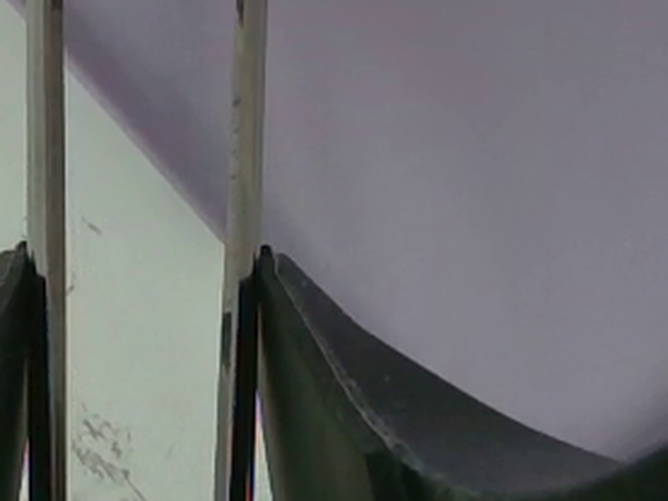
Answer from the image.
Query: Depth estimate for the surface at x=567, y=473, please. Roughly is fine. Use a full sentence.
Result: The range from the camera to the surface at x=567, y=473 is 73 mm.
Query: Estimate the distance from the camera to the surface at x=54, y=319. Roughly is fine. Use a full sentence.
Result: From the lens, the surface at x=54, y=319 is about 229 mm away.
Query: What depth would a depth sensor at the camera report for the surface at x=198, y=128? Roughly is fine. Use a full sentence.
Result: The depth at the surface at x=198, y=128 is 218 mm.
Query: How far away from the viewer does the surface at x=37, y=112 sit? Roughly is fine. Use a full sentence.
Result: In this image, the depth of the surface at x=37, y=112 is roughly 213 mm.
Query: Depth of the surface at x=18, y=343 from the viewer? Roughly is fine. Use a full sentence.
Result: Seen from the camera, the surface at x=18, y=343 lies at a depth of 119 mm.
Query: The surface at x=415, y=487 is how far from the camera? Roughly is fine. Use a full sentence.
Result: From the viewpoint of this photo, the surface at x=415, y=487 is 65 mm away.
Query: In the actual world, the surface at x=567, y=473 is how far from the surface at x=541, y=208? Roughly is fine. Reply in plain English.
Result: Straight-line distance, the surface at x=567, y=473 to the surface at x=541, y=208: 171 mm.
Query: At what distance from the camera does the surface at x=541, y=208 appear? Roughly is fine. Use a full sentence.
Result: The surface at x=541, y=208 sits 238 mm from the camera.
